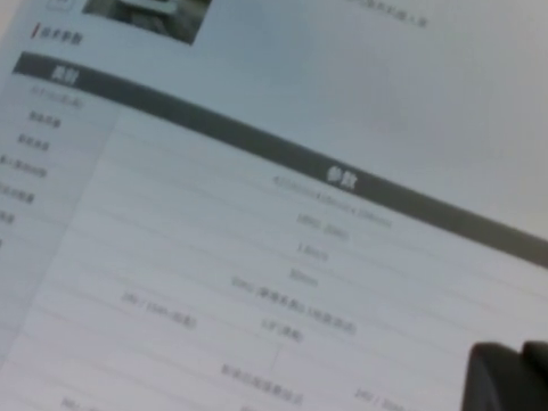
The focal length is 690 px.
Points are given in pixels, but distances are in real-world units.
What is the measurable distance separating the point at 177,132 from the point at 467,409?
0.139 m

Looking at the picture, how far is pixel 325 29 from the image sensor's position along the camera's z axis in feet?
0.766

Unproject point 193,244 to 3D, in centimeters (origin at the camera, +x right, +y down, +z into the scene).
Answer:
(-2.5, 1.2, 21.6)

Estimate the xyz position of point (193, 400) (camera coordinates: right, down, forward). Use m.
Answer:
(-0.024, 0.058, 0.205)

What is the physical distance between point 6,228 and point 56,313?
3.3cm

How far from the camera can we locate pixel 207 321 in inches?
8.27

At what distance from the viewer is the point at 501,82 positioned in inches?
8.93

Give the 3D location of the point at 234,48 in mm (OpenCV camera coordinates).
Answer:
(-13, -53, 233)

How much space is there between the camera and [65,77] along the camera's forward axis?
233 millimetres

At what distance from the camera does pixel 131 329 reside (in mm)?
210

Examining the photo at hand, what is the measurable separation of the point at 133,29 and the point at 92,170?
0.052 meters

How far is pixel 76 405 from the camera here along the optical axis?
0.206 meters

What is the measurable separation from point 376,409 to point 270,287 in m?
0.047

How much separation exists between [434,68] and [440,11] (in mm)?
20

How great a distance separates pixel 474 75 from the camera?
0.228 metres

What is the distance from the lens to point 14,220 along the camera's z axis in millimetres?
222

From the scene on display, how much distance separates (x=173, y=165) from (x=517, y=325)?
4.55 inches

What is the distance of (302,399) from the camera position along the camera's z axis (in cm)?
20.3
